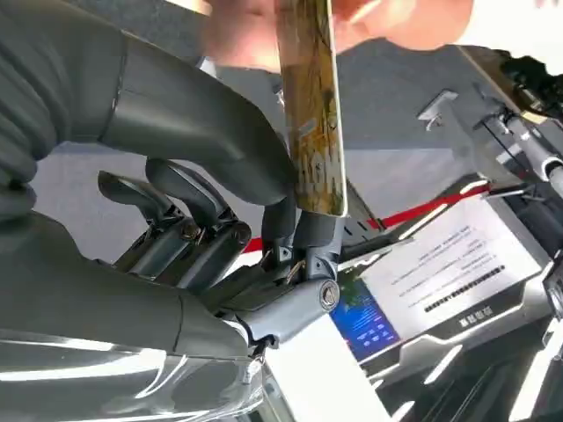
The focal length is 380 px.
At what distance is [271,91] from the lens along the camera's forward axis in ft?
5.34

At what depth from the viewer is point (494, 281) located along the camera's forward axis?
6.55m

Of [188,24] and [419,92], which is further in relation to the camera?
[419,92]

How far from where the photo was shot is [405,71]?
253.8cm

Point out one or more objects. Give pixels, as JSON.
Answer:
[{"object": "yellow printed card", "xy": [312, 105]}]

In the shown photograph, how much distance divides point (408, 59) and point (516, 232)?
5380 mm

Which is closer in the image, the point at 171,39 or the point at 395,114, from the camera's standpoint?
the point at 171,39

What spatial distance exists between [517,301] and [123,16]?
23.527ft

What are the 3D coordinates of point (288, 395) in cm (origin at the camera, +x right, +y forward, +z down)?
(6.1, 301.5, 147.3)

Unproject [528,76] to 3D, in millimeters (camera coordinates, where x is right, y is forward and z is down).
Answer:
(1102, 1634, -604)

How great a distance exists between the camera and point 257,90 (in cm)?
160.5

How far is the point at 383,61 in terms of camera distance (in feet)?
7.51

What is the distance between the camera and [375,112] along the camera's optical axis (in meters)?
2.82

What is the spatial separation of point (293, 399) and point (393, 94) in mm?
2477

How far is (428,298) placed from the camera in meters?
7.18

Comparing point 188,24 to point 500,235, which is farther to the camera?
point 500,235

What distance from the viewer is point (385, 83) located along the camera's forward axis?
253.4cm

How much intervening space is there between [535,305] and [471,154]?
4461mm
